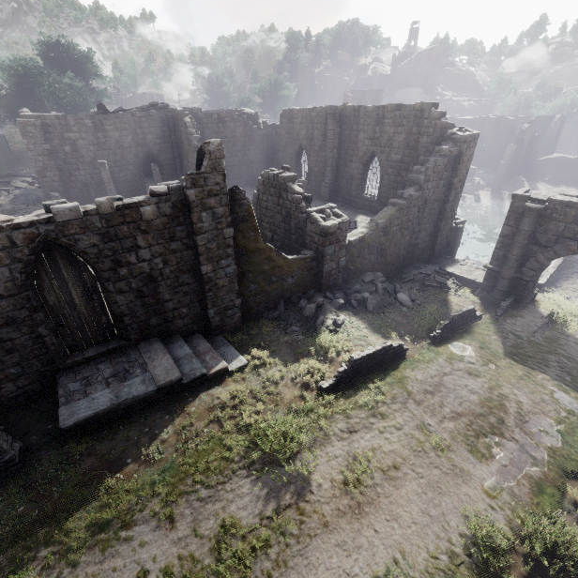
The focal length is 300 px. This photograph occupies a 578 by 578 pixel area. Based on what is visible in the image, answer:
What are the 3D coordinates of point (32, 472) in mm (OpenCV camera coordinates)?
(-6296, 4501, 7211)

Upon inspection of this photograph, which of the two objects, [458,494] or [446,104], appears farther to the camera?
[446,104]

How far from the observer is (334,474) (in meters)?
7.21

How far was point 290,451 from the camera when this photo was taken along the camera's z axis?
7553mm

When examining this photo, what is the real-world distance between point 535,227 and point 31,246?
63.2ft

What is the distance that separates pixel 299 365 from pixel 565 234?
43.3 feet

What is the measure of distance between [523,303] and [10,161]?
51870 mm

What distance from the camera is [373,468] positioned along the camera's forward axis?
7.39 m

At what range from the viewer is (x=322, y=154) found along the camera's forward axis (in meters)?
25.5

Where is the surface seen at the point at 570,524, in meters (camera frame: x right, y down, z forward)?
(6.01, 5.01, 6.40)

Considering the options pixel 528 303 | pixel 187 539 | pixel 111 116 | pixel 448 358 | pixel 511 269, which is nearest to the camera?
pixel 187 539

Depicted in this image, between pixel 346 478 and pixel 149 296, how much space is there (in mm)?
7922

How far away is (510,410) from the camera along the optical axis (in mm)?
9179

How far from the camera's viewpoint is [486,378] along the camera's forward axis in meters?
10.4

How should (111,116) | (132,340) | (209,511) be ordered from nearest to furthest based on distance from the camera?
(209,511)
(132,340)
(111,116)

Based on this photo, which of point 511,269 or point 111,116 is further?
point 111,116

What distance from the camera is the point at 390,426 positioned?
844cm

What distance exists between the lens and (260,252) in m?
11.8

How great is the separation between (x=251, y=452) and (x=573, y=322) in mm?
16525

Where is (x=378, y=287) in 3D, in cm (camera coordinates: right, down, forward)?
(448, -6, 1509)

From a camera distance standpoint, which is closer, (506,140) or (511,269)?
(511,269)

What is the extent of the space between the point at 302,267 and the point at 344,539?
376 inches

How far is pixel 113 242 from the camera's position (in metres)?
8.64
